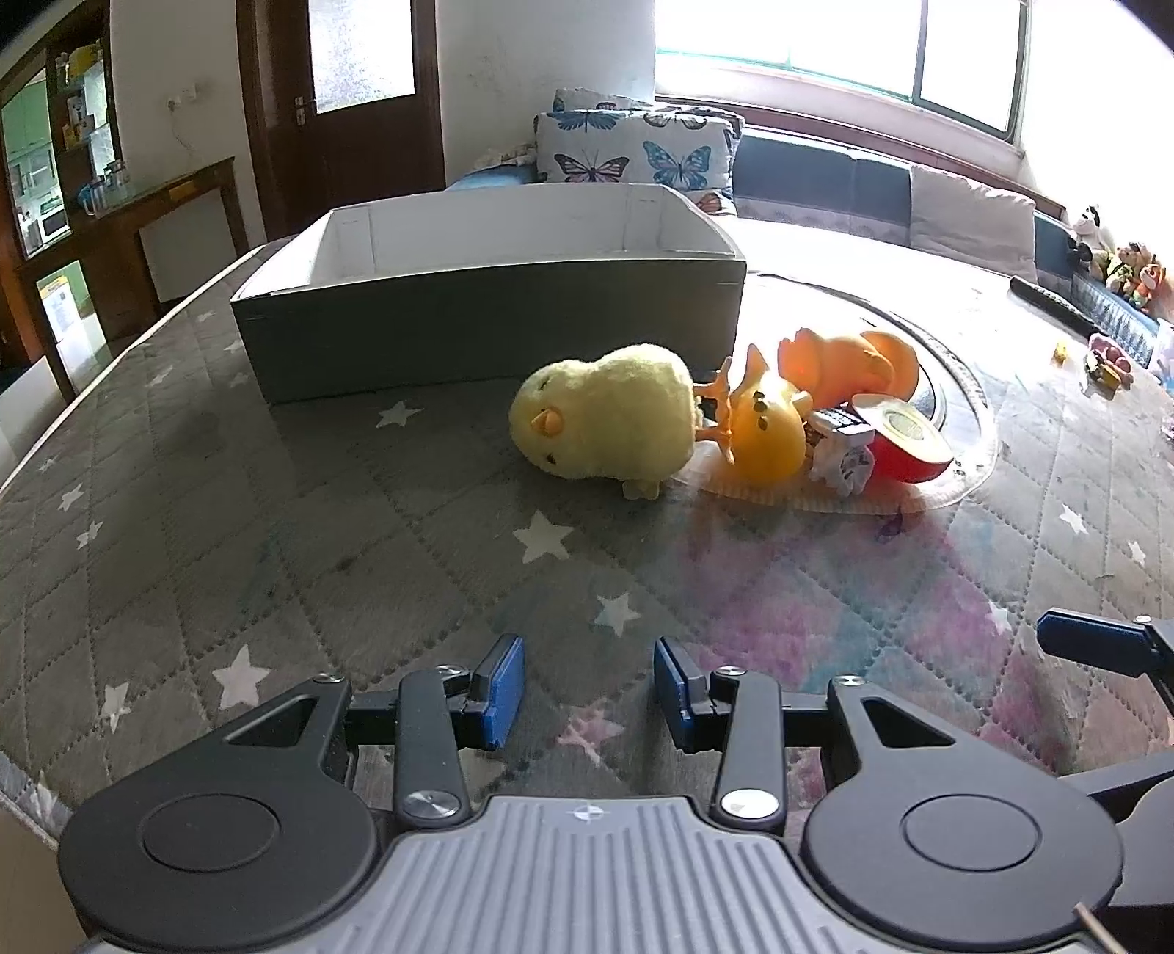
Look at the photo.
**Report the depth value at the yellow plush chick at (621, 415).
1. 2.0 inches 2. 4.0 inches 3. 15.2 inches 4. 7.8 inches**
4. 7.8 inches

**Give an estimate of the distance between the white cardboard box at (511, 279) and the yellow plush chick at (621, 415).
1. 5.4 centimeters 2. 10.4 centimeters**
2. 10.4 centimeters

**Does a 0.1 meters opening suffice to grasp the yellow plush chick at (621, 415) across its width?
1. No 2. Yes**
2. Yes

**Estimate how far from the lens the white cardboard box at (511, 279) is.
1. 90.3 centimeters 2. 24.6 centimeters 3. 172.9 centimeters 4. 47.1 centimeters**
2. 24.6 centimeters

